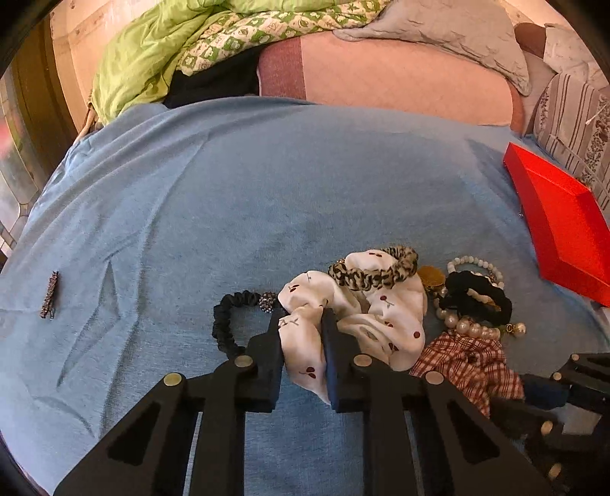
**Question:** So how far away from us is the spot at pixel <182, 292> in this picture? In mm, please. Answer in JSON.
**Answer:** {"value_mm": 150}

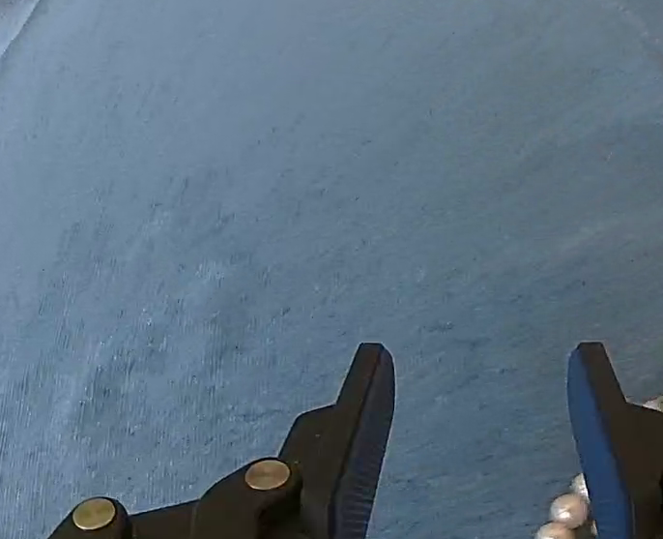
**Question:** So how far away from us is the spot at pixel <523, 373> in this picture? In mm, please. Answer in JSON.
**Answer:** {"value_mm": 165}

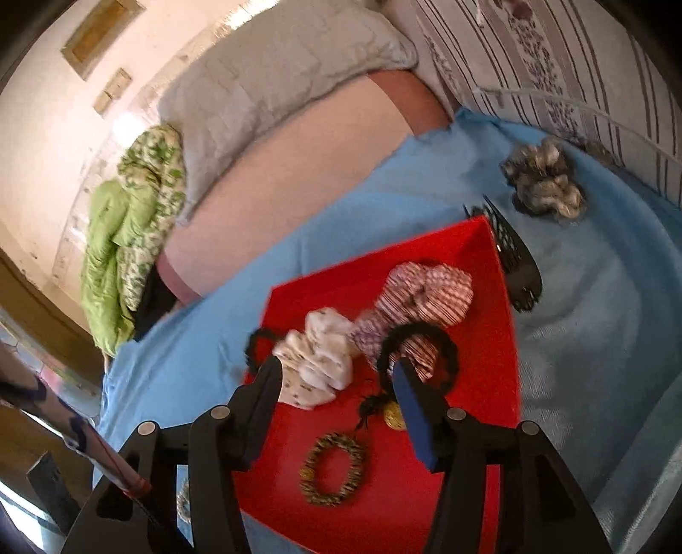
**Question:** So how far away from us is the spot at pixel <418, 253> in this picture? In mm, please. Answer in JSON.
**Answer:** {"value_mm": 204}

